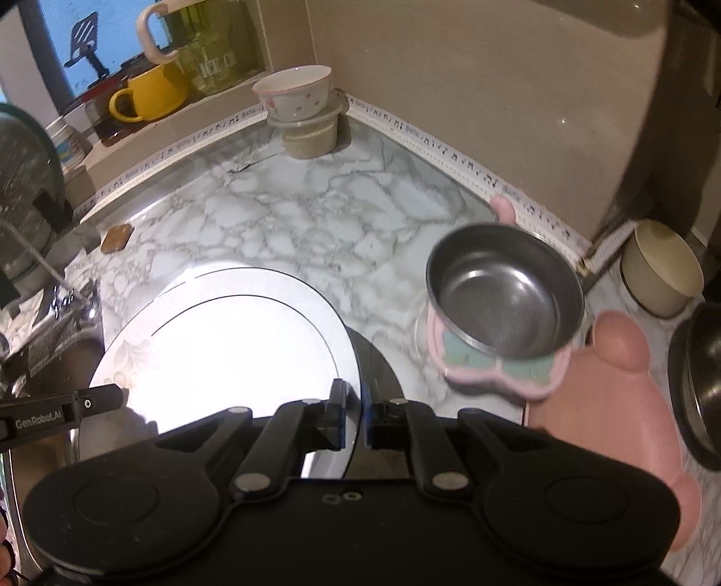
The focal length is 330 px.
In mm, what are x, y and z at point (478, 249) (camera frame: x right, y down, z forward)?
(104, -49, 265)

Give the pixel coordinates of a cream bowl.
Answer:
(663, 266)

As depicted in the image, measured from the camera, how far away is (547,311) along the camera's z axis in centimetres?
24.1

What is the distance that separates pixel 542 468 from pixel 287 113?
463 mm

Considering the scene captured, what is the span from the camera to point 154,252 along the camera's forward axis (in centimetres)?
39.4

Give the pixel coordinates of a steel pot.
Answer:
[698, 383]

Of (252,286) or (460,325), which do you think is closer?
(252,286)

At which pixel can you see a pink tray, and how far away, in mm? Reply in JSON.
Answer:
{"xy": [616, 406], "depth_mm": 219}

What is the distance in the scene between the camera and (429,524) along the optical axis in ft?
0.154

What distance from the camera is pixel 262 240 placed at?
1.240ft

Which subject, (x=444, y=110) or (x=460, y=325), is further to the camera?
(x=444, y=110)

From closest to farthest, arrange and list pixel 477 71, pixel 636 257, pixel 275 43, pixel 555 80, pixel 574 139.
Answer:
pixel 555 80 < pixel 574 139 < pixel 477 71 < pixel 636 257 < pixel 275 43

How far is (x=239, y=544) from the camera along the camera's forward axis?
4.1cm

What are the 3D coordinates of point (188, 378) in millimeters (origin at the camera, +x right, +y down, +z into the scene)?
(-105, 45, 192)

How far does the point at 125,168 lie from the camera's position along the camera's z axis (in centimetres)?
39.7

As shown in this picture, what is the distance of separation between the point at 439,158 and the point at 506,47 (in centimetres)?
16.3

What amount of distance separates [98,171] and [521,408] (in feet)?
2.009

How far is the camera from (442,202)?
1.232ft

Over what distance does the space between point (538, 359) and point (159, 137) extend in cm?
54.7

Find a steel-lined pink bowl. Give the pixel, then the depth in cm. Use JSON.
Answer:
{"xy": [504, 306], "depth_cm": 25.9}

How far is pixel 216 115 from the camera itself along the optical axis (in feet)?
1.415
